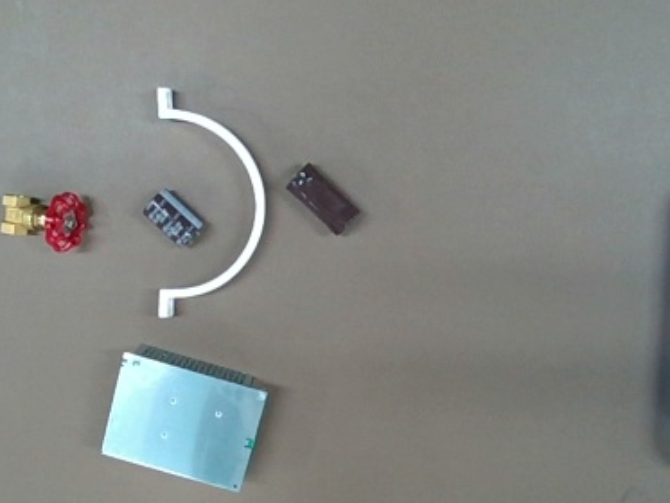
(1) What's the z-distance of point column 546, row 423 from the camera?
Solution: about 0.649 meters
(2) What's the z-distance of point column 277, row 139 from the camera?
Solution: about 0.612 meters
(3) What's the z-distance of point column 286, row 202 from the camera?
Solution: about 0.618 meters
